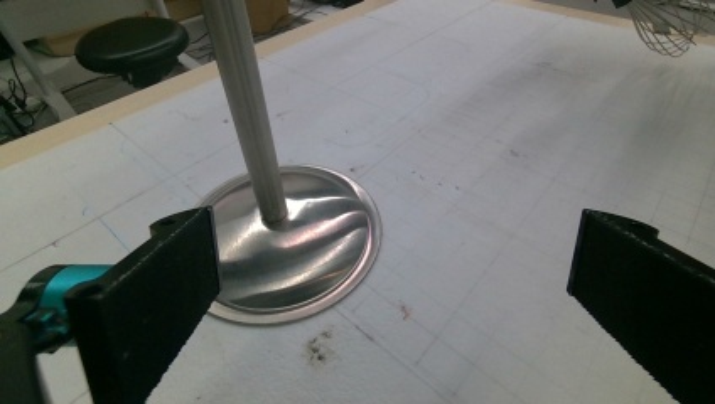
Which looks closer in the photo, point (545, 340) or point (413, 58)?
point (545, 340)

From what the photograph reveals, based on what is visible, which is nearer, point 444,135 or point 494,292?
point 494,292

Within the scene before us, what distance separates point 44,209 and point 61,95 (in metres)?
1.725

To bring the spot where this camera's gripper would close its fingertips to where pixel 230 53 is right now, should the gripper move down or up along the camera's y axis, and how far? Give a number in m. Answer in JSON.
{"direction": "up", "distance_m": 0.077}

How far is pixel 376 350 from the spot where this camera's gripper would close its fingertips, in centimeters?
12.2

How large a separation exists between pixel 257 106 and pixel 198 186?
5.75 inches

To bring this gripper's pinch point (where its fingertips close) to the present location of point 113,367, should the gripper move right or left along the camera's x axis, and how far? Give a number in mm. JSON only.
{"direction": "left", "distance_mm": 47}

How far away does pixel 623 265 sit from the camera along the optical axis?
0.249 feet

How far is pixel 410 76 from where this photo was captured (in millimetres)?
437

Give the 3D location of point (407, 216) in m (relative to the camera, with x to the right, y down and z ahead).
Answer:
(0.038, 0.011, 0.279)

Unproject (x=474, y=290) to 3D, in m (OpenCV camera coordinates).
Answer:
(0.075, 0.057, 0.233)

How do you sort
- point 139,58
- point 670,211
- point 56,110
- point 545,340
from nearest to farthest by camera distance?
point 545,340, point 670,211, point 139,58, point 56,110

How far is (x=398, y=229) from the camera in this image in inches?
10.65

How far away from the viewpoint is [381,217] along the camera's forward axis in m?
0.279

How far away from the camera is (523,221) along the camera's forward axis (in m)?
0.273

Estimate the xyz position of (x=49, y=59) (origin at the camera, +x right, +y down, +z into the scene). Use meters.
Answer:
(-1.672, -0.774, 1.971)

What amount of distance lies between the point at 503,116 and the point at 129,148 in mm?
369

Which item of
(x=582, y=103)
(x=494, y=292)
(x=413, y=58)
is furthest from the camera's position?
(x=413, y=58)

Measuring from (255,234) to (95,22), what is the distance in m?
1.879

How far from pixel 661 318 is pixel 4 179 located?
0.447m

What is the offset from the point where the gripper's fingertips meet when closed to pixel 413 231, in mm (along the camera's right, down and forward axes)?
(32, 14, 156)

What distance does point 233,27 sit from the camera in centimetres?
16.4

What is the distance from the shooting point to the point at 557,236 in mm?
262

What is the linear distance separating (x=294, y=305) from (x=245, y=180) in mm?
123

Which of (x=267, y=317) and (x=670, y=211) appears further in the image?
(x=670, y=211)

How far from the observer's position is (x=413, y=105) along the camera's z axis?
390 millimetres

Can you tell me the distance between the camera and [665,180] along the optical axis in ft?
0.986
